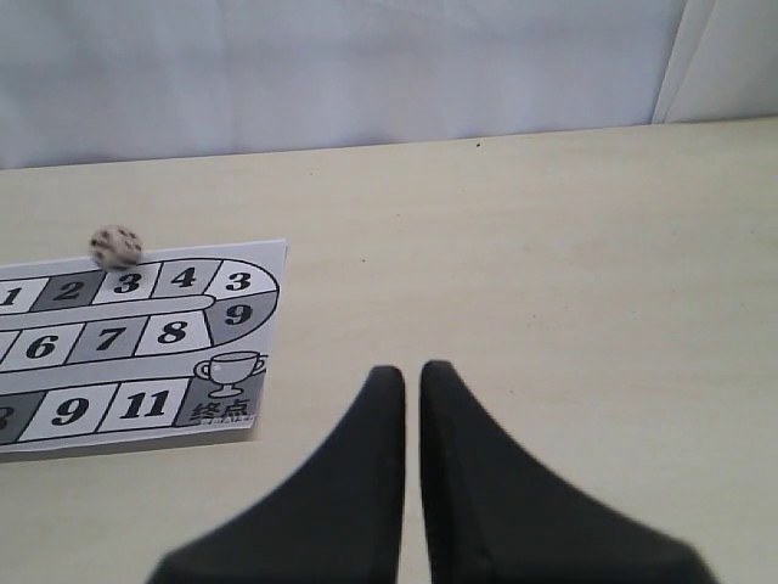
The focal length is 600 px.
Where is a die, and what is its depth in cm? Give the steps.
Position in the image: (116, 246)
Edge pixels: (115, 225), (115, 270)
Span in the image = 270 - 225 = 45 px
Physical span ≈ 3.9 cm
Distance from the camera = focal length · physical span / span in the image = 600 · 3.9 / 45 = 52.0 cm
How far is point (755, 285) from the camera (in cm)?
43.2
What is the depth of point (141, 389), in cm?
38.6
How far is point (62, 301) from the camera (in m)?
0.473
